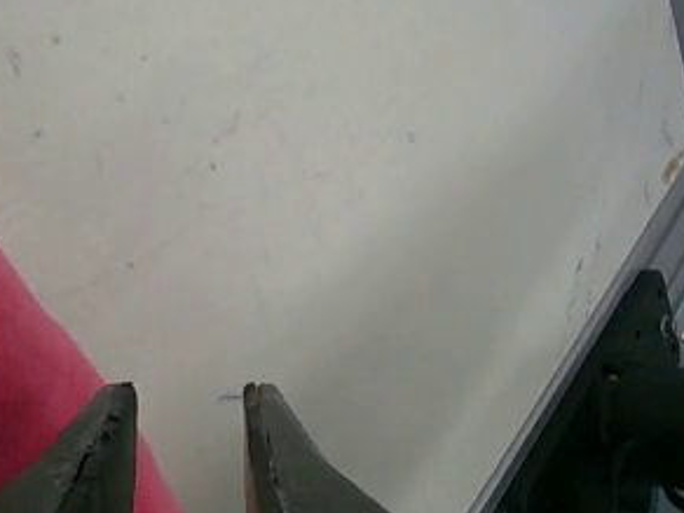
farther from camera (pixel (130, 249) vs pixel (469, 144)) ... pixel (469, 144)
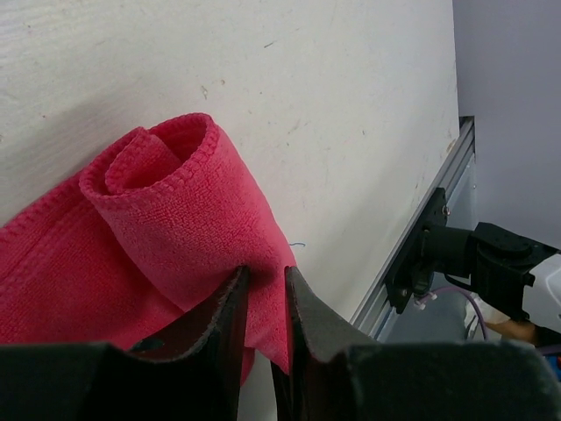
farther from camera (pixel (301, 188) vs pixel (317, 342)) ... pixel (301, 188)
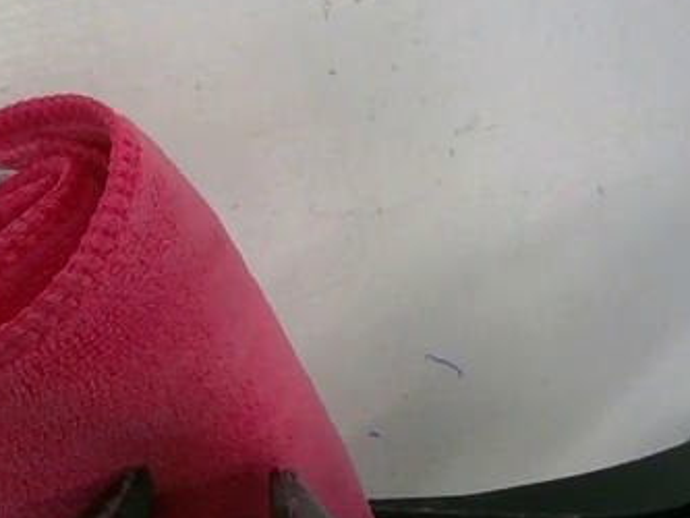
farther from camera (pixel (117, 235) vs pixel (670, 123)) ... pixel (670, 123)
